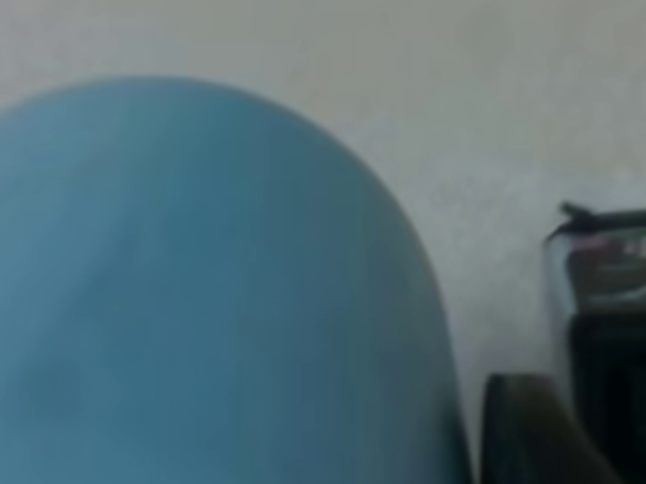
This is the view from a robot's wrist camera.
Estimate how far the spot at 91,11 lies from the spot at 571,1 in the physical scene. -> That's roughly 0.121 metres.
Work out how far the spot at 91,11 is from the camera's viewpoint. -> Its depth is about 0.333 metres.
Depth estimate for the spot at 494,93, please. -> 0.327 metres from the camera.
